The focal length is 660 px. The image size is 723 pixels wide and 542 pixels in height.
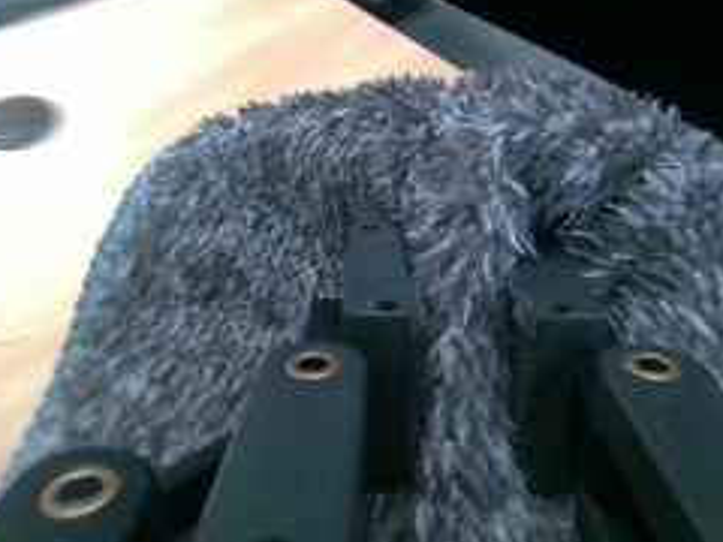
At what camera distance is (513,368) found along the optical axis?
0.090 metres

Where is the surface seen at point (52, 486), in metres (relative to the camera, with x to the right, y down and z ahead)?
(-0.029, 0.020, 0.064)

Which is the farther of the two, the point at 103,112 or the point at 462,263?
the point at 103,112

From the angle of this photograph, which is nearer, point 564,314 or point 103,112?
point 564,314

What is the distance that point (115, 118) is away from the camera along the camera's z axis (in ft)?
1.302

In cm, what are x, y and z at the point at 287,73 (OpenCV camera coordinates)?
(-4.8, -13.2, 44.3)

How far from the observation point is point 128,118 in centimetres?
39.8

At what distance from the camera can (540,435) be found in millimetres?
86

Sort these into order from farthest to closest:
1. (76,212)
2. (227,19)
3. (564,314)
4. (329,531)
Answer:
(227,19)
(76,212)
(564,314)
(329,531)

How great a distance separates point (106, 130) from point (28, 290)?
117mm

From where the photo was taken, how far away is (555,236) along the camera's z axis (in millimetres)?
108

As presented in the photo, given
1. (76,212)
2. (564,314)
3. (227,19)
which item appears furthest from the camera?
(227,19)

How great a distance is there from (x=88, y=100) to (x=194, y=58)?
7.5 cm

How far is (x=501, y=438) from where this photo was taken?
0.283 ft

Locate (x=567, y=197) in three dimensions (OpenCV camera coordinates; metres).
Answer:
(0.034, -0.012, 0.106)

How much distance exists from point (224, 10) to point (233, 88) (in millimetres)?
94

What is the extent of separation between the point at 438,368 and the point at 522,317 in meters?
0.013

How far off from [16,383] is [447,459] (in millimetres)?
256

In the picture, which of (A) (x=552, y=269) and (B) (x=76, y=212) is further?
(B) (x=76, y=212)

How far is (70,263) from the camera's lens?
0.328 m

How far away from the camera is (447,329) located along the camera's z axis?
9.1 centimetres

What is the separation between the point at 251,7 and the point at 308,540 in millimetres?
492

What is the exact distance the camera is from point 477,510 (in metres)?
0.082
